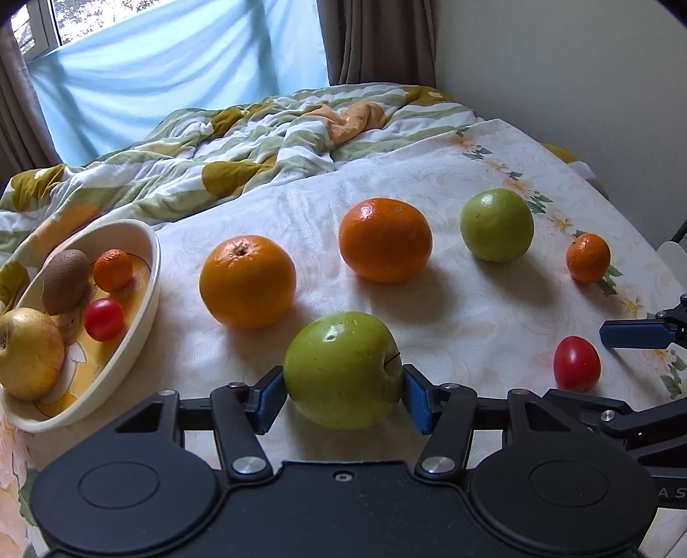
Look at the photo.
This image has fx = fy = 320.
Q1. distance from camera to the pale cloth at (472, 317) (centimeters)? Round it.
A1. 18

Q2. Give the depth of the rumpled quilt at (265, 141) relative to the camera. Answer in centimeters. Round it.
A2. 73

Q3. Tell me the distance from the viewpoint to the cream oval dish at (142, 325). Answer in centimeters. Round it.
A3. 17

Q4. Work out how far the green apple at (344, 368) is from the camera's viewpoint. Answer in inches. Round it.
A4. 5

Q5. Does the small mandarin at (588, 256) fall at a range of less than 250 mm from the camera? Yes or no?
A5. Yes.

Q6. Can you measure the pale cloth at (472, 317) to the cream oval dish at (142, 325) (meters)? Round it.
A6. 0.20

